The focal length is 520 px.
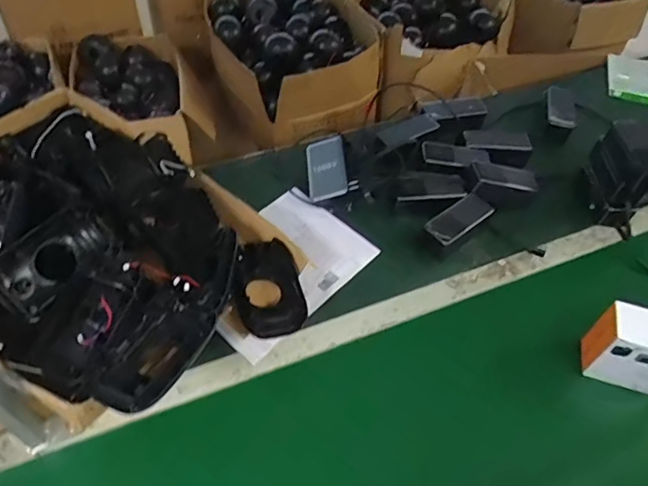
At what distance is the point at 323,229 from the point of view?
2.989 ft

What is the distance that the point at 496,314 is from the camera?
2.750ft

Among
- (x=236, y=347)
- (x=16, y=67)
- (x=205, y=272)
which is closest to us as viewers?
(x=205, y=272)

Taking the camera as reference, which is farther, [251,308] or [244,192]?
[244,192]

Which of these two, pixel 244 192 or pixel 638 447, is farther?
pixel 244 192

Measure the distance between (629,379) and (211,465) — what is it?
601 millimetres

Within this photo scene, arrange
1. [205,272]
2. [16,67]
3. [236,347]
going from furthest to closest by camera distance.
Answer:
[16,67]
[236,347]
[205,272]

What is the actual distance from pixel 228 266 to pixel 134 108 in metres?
1.222

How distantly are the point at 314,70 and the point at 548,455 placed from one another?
1.357m

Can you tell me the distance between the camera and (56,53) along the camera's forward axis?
180.3cm

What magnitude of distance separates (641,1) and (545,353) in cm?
174.0

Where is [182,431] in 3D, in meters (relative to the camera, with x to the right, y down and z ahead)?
(-0.200, 0.267, 0.740)

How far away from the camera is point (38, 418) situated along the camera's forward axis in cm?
62.4

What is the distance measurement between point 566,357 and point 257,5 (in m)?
1.617

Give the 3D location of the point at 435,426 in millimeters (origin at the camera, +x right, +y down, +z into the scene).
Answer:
(157, 259, 753)

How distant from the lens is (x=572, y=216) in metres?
0.953

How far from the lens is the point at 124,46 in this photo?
189.3 cm

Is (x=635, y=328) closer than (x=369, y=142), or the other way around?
(x=635, y=328)

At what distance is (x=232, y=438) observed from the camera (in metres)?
0.751

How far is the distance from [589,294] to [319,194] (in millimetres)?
478

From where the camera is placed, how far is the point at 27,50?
5.491ft

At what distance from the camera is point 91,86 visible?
1.752 meters

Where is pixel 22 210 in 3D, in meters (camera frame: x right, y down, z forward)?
(-0.382, -0.041, 0.641)
